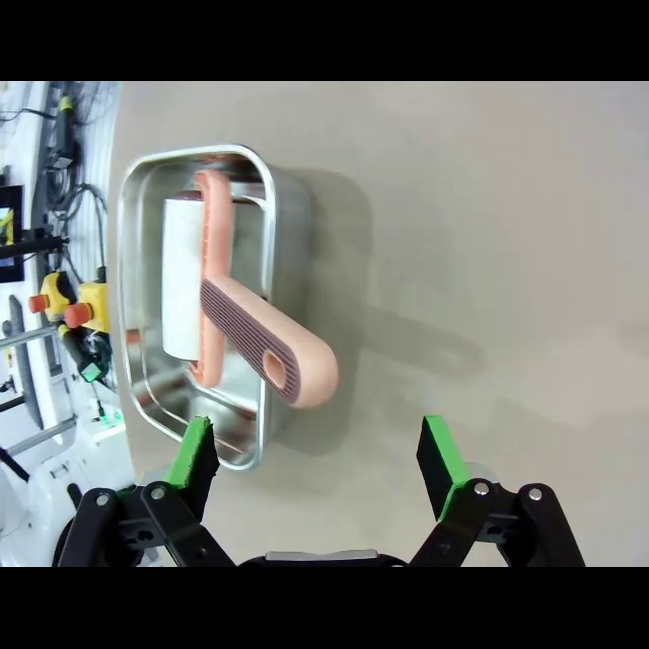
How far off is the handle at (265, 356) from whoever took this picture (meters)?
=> 0.130 m
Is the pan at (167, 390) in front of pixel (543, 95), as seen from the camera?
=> Nope
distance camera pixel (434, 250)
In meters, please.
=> 0.185 m
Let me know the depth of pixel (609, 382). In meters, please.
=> 0.154 m
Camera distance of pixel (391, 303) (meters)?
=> 0.203 m
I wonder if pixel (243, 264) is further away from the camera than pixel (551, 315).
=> Yep
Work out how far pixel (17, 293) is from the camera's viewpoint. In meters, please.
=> 0.763 m
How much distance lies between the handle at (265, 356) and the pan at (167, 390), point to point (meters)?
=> 0.176 m
